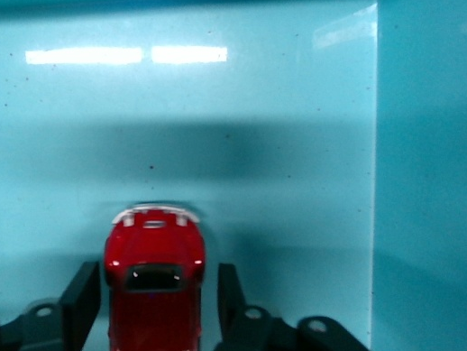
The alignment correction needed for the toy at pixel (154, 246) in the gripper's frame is 0.1 in left and 0.9 in up.
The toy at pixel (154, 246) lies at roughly 5.7 in from the camera.
